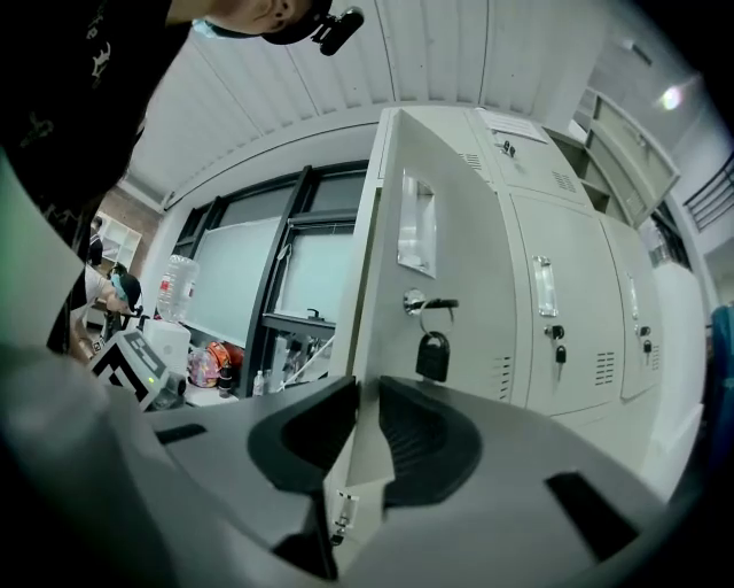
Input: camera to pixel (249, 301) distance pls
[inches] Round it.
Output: Around 51 in
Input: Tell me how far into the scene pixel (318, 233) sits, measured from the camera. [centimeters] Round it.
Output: Around 133 cm
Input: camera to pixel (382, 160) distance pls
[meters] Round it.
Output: Around 0.37 m
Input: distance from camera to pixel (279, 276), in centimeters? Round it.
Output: Around 127 cm
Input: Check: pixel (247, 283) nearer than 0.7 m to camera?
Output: No
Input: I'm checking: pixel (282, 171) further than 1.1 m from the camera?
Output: Yes
